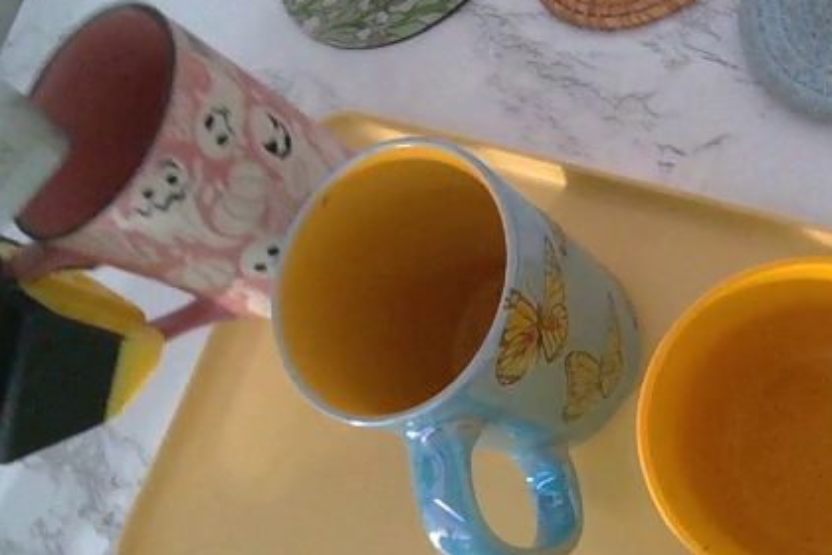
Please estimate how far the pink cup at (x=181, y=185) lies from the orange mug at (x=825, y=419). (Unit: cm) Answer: My estimate is 22.5 cm.
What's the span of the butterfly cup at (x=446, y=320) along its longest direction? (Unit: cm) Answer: Around 13.1 cm, longest side.
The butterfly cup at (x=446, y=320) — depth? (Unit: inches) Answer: It's about 12.7 in away.
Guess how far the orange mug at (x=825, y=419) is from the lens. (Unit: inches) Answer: Roughly 10.3 in.
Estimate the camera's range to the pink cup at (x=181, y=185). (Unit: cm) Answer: It's roughly 25.0 cm from the lens.
